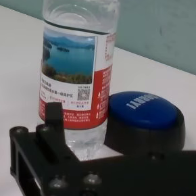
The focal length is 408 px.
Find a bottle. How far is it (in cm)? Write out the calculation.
Position in the image: (78, 26)
Edge pixels: (43, 19), (116, 27)
Span in pixels = sqrt((116 - 43)**2 + (27 - 19)**2) = 73 px
Physical span ~ 5.9 cm
Depth = focal length * physical span / span in pixels = 408 * 5.9 / 73 = 33.0 cm
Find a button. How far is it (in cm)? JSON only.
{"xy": [144, 117], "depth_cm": 37.7}
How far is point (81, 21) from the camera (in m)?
0.315
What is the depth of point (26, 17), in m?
0.820
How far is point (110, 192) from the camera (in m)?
0.103
